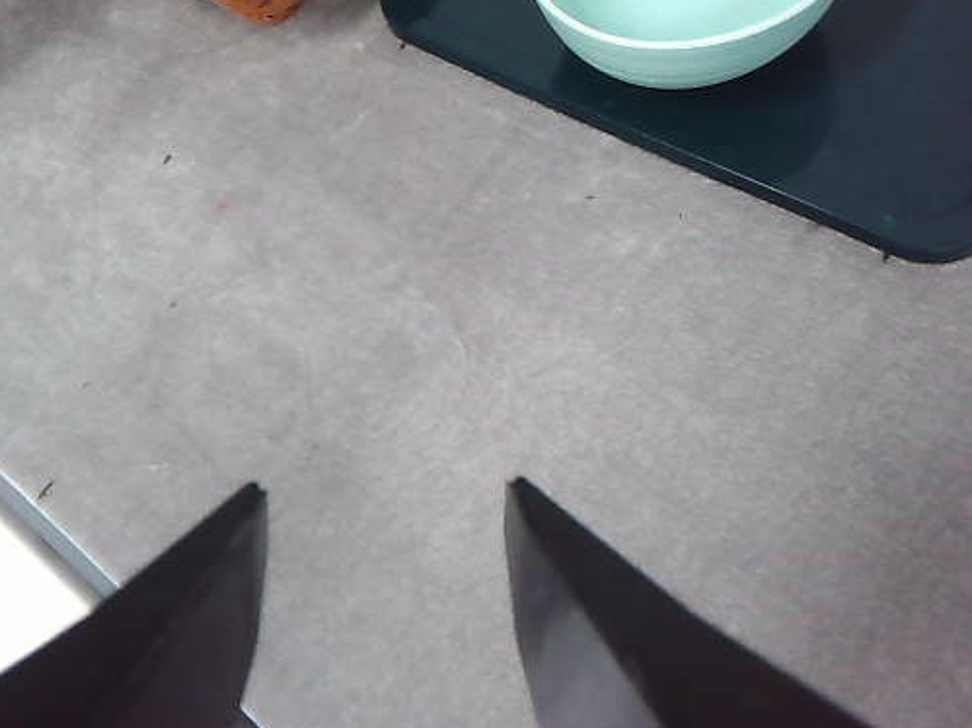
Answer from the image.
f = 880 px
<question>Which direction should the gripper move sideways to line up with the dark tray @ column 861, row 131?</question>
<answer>right</answer>
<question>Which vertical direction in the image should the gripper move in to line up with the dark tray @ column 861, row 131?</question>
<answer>up</answer>
